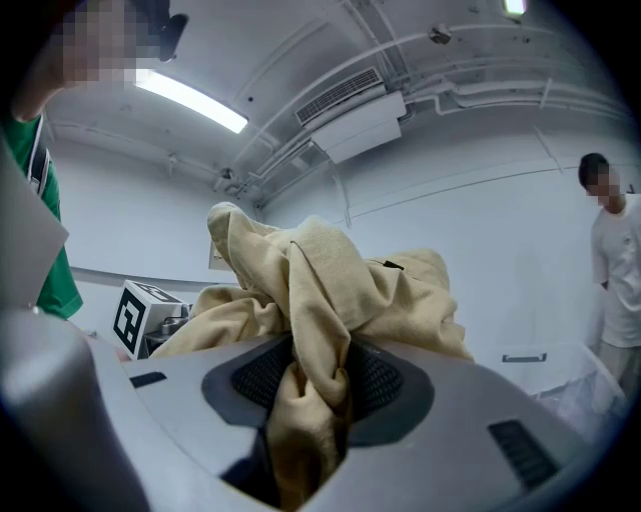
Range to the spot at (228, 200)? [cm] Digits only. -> 229.2
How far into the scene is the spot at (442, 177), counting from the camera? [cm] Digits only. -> 115.0
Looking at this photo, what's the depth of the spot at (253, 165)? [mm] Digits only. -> 2023
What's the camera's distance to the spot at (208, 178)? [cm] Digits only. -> 189.8
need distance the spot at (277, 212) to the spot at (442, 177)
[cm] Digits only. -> 242.3
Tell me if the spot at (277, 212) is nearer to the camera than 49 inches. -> no
